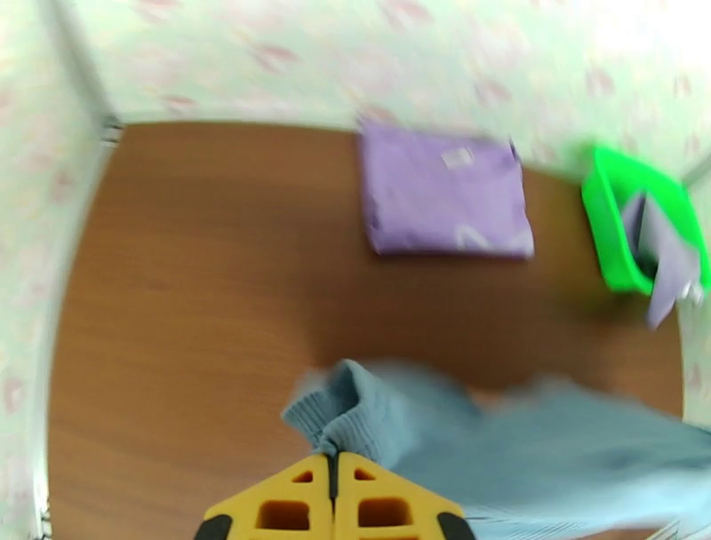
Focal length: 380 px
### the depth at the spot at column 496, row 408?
41.6 centimetres.

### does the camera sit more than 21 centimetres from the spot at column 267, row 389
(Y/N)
Y.

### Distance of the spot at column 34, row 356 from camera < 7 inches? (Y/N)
N.

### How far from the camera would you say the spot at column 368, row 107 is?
52.6 centimetres.

